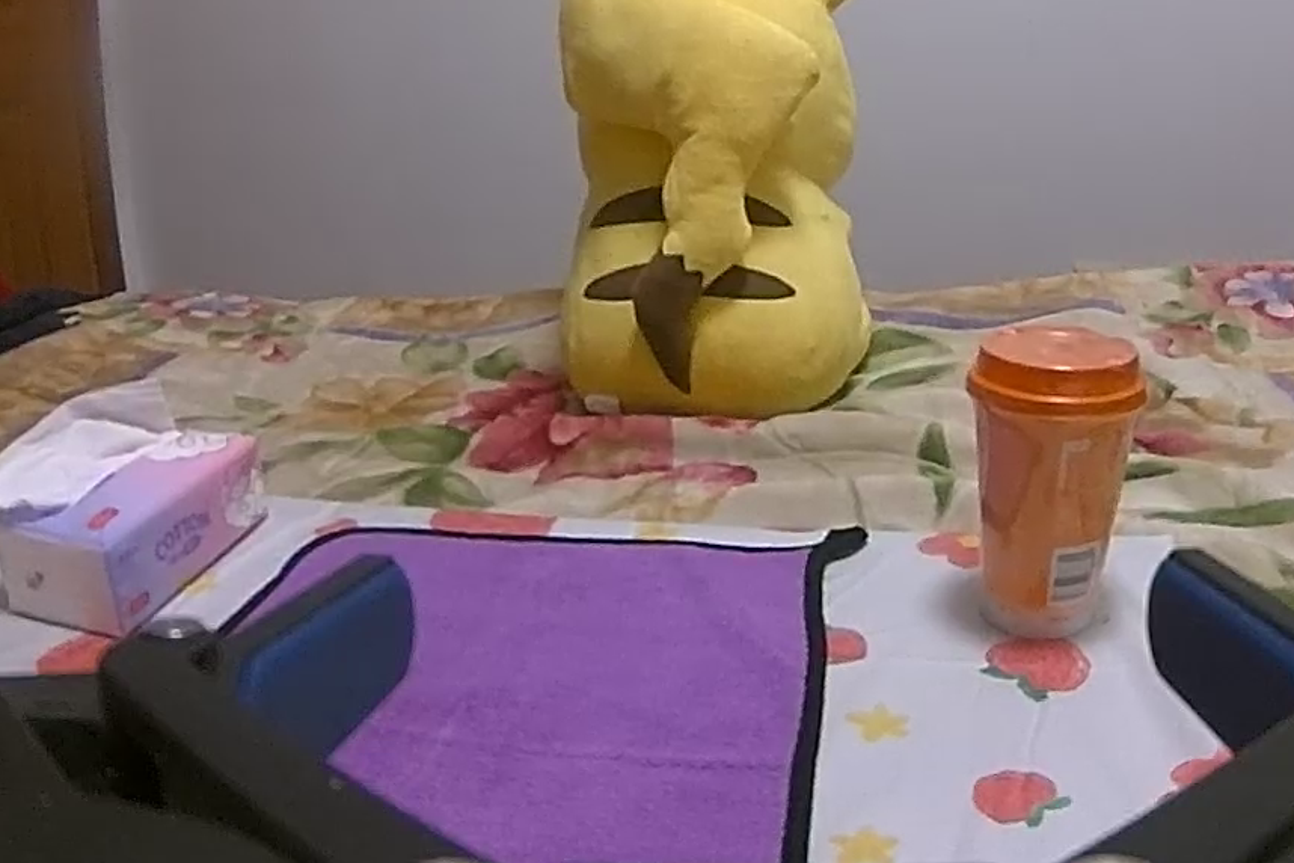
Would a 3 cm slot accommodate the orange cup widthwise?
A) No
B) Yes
A
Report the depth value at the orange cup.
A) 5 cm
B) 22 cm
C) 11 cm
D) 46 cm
D
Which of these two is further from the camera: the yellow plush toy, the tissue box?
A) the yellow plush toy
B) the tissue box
A
